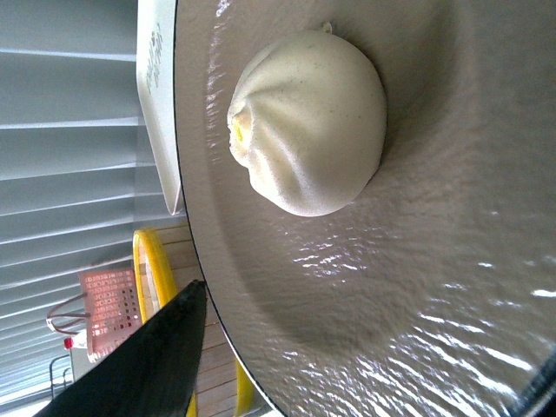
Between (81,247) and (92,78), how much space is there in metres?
0.665

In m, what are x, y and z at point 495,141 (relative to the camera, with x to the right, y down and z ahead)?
(0.040, -0.013, 0.063)

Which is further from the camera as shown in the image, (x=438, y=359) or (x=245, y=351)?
(x=245, y=351)

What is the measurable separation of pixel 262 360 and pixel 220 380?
15.6 centimetres

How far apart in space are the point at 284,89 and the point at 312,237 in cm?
6.9

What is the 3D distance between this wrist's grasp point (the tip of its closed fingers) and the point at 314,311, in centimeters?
4.7

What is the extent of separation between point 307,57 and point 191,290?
70 millimetres

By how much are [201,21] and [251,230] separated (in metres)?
0.113

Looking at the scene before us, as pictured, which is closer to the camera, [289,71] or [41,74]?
[289,71]

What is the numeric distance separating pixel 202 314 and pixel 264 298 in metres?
0.075

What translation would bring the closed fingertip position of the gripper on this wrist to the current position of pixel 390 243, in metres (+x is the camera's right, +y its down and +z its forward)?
(0.026, -0.013, 0.005)

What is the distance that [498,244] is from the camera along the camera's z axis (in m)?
0.064

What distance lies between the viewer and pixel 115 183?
872 millimetres

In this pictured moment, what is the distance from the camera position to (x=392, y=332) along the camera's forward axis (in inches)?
3.92

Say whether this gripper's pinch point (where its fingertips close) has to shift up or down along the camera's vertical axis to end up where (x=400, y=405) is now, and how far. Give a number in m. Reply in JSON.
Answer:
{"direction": "down", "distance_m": 0.028}

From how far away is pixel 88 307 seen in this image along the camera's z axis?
107.5 centimetres

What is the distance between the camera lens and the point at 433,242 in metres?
0.086

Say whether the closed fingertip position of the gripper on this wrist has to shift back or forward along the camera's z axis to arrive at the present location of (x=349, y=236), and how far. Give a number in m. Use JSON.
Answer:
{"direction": "forward", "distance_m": 0.024}

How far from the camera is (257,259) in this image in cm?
18.2

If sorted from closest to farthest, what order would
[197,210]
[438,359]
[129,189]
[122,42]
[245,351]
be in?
[438,359]
[245,351]
[197,210]
[122,42]
[129,189]

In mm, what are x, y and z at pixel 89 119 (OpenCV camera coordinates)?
(-360, -178, 654)

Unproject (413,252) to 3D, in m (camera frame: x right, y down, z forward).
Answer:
(0.037, 0.011, 0.095)

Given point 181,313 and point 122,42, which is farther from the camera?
point 122,42

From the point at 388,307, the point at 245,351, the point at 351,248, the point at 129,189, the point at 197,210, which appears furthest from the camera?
the point at 129,189

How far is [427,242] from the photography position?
8.9cm

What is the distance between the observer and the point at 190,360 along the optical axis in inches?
3.51

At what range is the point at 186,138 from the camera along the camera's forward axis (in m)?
0.219
